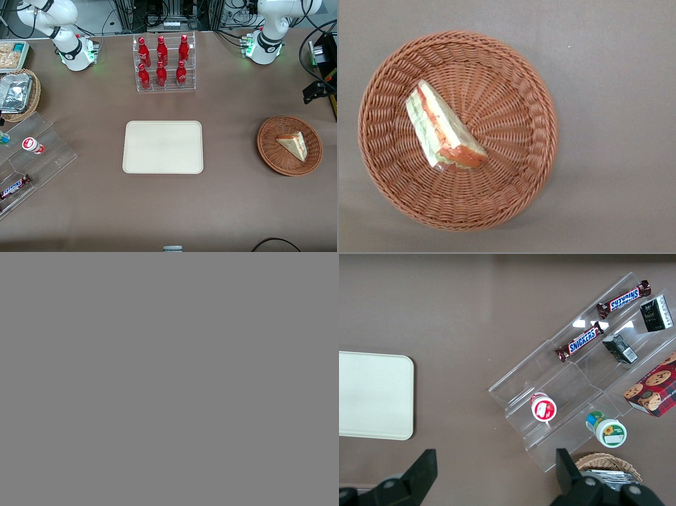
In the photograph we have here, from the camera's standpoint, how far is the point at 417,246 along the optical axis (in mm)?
612

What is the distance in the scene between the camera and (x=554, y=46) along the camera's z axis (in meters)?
0.572

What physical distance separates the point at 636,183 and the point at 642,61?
195 mm

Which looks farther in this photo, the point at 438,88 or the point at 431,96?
the point at 438,88

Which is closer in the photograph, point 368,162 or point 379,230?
point 368,162

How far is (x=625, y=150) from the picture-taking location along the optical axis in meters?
0.581

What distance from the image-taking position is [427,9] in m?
0.576

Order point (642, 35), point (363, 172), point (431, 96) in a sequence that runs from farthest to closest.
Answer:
point (363, 172), point (642, 35), point (431, 96)

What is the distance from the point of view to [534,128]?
1.834ft

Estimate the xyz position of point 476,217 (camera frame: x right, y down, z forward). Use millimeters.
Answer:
(-48, 143, 555)

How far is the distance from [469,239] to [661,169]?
0.340 metres

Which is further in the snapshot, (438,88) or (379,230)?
(379,230)

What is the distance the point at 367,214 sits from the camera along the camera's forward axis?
611mm

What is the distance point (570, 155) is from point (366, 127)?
0.315 m

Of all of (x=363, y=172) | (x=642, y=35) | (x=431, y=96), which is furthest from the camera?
(x=363, y=172)

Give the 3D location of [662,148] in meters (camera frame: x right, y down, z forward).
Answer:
(0.249, 0.036, 0.577)

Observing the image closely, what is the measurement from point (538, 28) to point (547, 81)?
3.12 inches

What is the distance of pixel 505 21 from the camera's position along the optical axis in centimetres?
57.2

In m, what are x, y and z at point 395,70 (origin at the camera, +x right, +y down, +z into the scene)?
(-0.161, -0.079, 0.544)

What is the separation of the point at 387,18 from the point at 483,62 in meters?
0.163

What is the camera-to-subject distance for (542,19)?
56.9 centimetres

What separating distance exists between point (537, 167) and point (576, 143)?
8.4 centimetres

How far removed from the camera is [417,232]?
0.610m
